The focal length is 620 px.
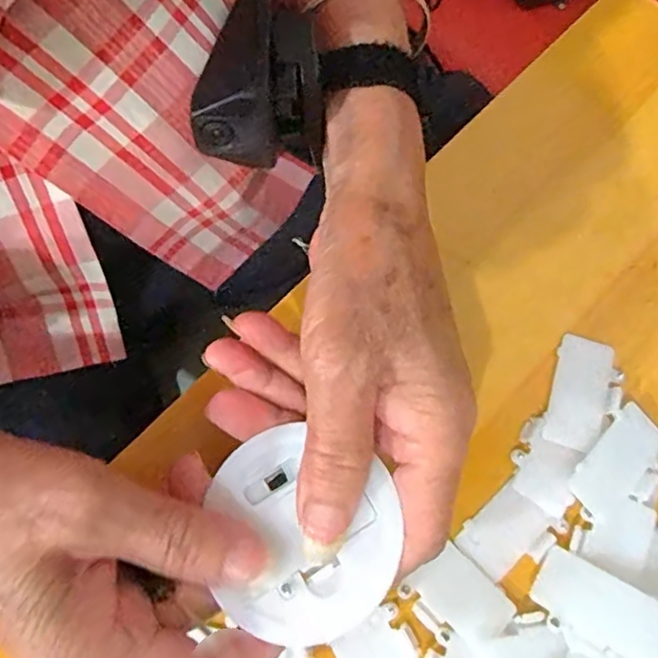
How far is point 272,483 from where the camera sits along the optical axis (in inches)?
8.66

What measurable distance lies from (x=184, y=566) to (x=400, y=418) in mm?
80

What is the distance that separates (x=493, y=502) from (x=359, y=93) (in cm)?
16.7

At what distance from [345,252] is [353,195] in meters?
0.02

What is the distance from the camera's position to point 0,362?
290 mm

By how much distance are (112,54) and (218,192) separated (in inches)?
2.86

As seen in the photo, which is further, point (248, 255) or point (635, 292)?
point (248, 255)

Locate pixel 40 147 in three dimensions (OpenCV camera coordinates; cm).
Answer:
(-10.1, -6.3, 21.9)

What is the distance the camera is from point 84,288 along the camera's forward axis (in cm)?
27.4

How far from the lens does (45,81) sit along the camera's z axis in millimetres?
211

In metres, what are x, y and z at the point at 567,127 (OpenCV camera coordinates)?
(0.117, -0.099, 0.298)

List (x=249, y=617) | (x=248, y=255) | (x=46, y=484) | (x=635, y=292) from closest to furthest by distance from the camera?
(x=46, y=484)
(x=249, y=617)
(x=635, y=292)
(x=248, y=255)

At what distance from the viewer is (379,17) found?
226 millimetres

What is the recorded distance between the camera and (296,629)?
198mm

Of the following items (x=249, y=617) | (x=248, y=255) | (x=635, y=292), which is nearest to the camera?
(x=249, y=617)

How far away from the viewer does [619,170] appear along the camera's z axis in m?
0.29

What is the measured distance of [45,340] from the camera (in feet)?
0.94

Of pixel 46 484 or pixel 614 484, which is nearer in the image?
pixel 46 484

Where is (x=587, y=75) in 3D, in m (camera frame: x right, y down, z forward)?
(0.130, -0.127, 0.303)

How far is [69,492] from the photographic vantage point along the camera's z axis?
18.1 centimetres

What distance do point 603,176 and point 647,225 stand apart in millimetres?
31

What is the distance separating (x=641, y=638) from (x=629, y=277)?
14.7cm

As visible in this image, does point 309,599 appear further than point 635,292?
No
